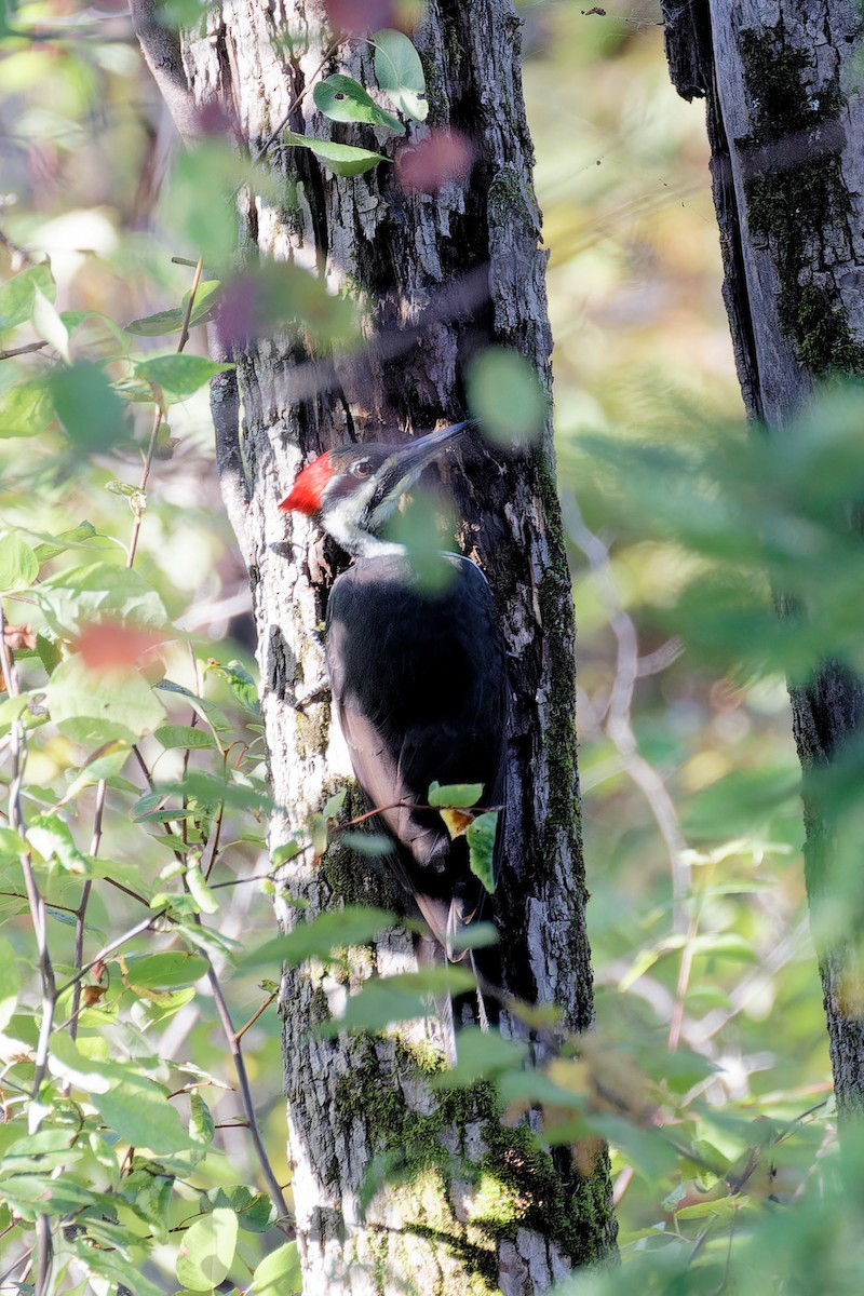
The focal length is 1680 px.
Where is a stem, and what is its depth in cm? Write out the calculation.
Location: (245, 1090)
Edge pixels: (199, 919), (281, 1219)
Apparent span = sqrt((281 - 199)^2 + (1219 - 919)^2) = 311 px
True span ≈ 17.9 cm
Depth = focal length * true span / apparent span = 1680 * 17.9 / 311 = 96.7 cm
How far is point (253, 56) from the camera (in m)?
1.003
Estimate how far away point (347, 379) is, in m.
1.017
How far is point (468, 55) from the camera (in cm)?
103.1
